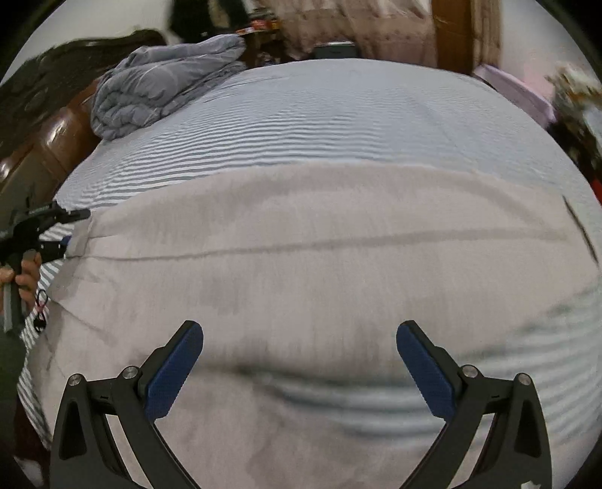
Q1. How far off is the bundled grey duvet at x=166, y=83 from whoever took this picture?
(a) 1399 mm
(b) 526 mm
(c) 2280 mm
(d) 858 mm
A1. b

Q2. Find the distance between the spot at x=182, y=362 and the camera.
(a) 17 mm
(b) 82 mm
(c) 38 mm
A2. b

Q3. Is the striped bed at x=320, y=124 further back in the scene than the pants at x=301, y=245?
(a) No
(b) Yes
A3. b

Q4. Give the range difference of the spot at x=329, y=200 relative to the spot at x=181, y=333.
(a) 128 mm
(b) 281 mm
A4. a

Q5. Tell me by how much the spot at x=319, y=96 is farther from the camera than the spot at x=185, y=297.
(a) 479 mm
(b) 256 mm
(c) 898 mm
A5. b

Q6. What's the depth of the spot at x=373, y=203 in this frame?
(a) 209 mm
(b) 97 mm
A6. a

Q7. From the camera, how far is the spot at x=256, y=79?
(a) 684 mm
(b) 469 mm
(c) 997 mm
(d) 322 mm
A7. a

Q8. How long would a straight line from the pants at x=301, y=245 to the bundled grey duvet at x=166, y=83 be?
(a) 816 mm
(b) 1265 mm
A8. a

